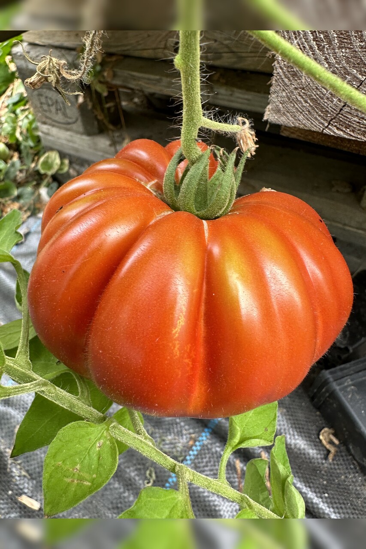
which farther the green tomato leaf seen at (52, 415) vs the spot at pixel (158, 396): the green tomato leaf seen at (52, 415)
camera-to-large red tomato seen at (184, 291) distance: 0.18 metres
distance camera to the tomato calyx: 0.21 metres
the hairy green stem seen at (131, 437) depth value: 0.21 metres
the spot at pixel (230, 286) camera distance: 0.18 metres
straight-line distance the large red tomato seen at (184, 291) to the hairy green stem seen at (131, 437): 0.07 metres
the spot at pixel (73, 258) depth (from camera): 0.19 metres
the spot at pixel (66, 460) depth: 0.20 metres
